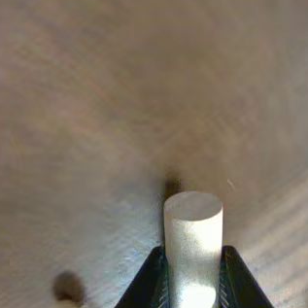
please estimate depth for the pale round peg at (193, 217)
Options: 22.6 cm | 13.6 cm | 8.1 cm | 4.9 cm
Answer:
8.1 cm
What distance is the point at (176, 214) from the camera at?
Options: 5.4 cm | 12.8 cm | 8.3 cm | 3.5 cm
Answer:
8.3 cm
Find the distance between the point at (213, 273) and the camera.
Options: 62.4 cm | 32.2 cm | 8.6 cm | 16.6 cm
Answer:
8.6 cm
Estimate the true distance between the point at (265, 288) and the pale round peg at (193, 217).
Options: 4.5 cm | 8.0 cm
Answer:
4.5 cm
